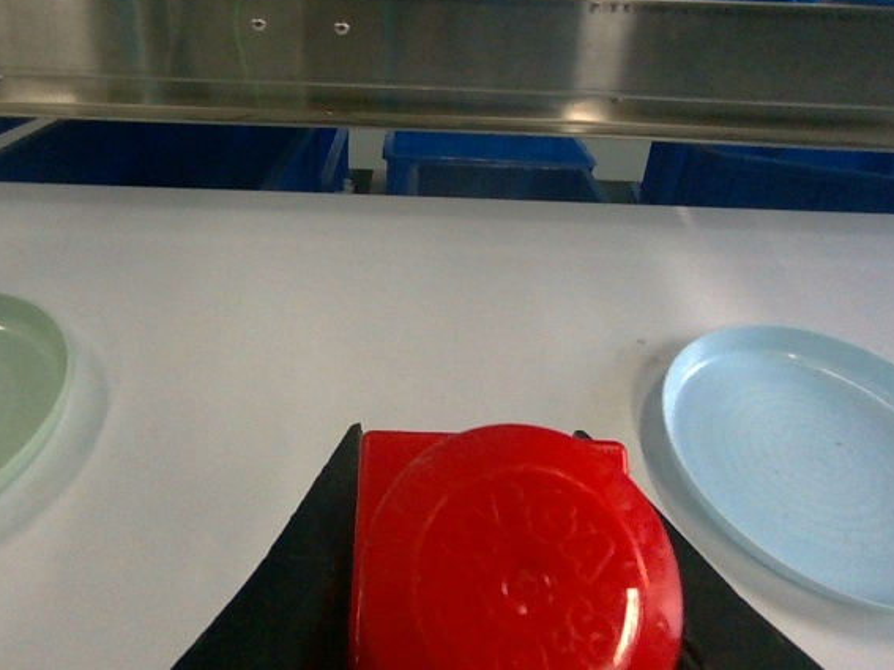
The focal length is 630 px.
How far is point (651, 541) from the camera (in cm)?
6.0
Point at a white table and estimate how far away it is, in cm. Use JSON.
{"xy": [366, 292], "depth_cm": 45.9}
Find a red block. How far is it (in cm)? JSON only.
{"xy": [510, 560], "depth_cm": 6.1}
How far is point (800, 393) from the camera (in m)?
0.389
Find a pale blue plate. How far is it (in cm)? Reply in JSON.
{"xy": [792, 448], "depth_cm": 35.7}
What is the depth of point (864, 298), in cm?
48.0
